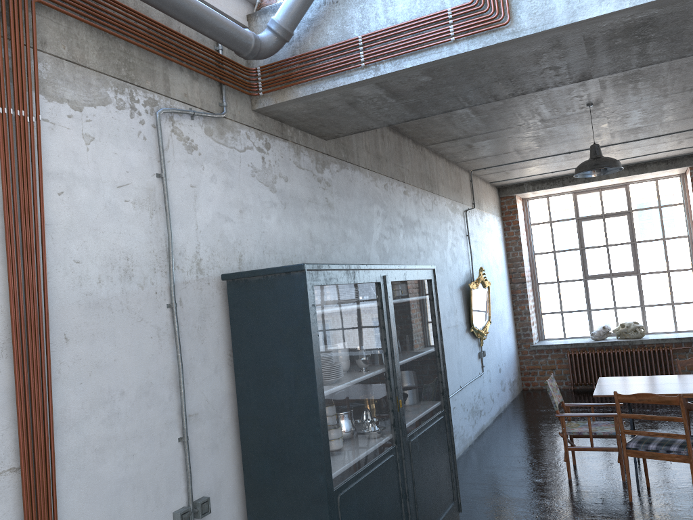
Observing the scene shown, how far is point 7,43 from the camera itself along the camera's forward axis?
246 cm

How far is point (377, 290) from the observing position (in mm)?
4266

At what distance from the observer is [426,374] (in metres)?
4.99

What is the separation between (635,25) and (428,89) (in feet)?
4.23

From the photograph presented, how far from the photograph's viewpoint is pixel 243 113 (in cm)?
402

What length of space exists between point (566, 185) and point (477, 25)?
27.2 ft

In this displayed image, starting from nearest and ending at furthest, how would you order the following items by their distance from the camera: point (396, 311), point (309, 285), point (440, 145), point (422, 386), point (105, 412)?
point (105, 412) < point (309, 285) < point (396, 311) < point (422, 386) < point (440, 145)

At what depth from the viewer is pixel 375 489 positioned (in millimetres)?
3814

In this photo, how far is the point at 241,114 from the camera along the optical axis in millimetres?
4002

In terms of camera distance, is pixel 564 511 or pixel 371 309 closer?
pixel 371 309

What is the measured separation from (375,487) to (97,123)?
106 inches

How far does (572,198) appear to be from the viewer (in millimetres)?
11795

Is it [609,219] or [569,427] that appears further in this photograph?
[609,219]

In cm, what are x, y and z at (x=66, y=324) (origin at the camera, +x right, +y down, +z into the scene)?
(-121, 28, 260)

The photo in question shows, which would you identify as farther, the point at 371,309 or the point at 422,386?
the point at 422,386

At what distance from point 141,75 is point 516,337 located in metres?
9.63

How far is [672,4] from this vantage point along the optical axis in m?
3.11

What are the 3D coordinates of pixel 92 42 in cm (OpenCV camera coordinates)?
(-124, -106, 292)

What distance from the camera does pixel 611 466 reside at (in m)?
6.44

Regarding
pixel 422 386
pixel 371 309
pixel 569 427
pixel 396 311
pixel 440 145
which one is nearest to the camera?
pixel 371 309

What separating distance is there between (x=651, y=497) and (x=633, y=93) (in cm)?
399

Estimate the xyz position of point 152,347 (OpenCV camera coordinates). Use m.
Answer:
(-0.98, 0.44, 3.04)

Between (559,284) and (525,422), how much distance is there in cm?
395
